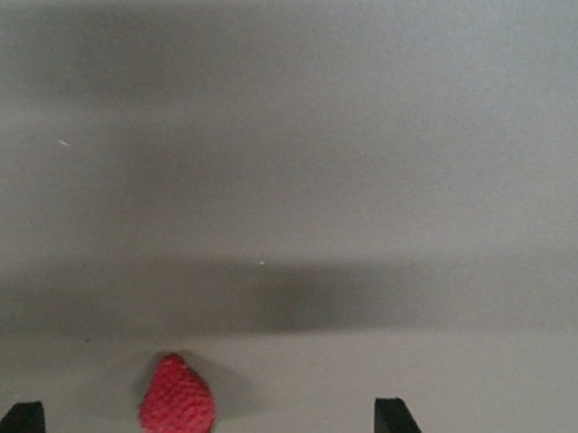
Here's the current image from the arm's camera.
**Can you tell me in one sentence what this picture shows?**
A red, bumpy, strawberry-like object lies on a plain greyish surface near the bottom edge, with the dark tips of a gripper on either side of it.

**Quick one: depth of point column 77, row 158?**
roughly 19.1 centimetres

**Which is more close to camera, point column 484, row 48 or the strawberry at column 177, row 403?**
point column 484, row 48

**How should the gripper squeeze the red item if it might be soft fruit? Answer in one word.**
Gently

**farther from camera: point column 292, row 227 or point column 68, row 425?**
point column 68, row 425

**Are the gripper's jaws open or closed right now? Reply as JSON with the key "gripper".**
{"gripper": "open"}

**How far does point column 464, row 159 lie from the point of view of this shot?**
roughly 19.8 centimetres

